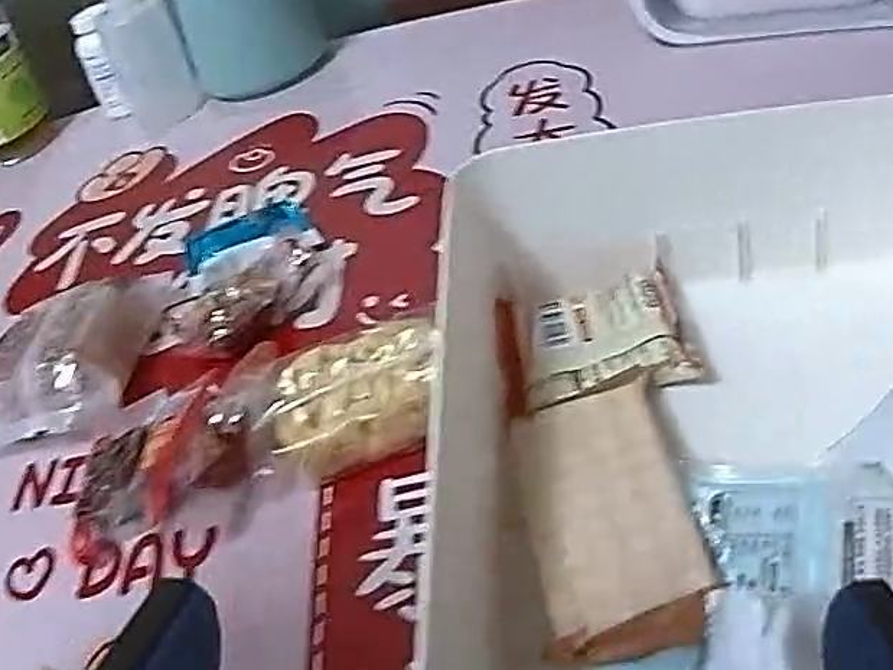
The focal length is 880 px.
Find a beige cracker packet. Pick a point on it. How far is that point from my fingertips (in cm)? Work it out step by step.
Where the fingertips would meet: at (528, 591), depth ≈ 12.9 cm
Beige cracker packet: at (618, 334), depth ≈ 37.5 cm
Ahead = object depth - fingertip depth = 37.5 - 12.9 = 24.6 cm
Right of the fingertips ≈ 4.0 cm
Down from the fingertips ≈ -4.2 cm
Total distance = sqrt(ahead^2 + right^2 + down^2) = sqrt(24.6^2 + 4.0^2 + (-4.2)^2) = 25.3 cm
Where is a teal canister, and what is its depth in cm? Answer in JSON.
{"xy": [241, 2], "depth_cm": 62.8}
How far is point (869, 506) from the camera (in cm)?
27.2
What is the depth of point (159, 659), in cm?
9.4
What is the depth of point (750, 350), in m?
0.379
